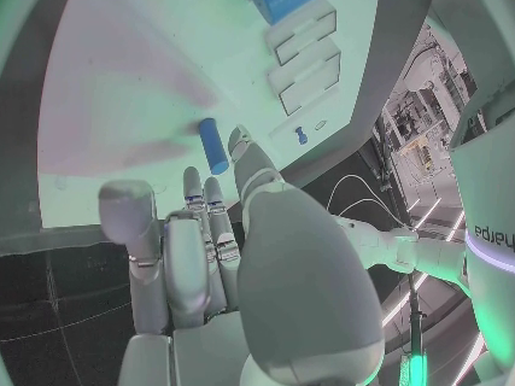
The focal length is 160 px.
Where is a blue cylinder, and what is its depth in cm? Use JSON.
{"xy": [215, 153], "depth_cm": 12.2}
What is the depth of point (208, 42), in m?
0.08
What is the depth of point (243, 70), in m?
0.11
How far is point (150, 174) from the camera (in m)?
0.15
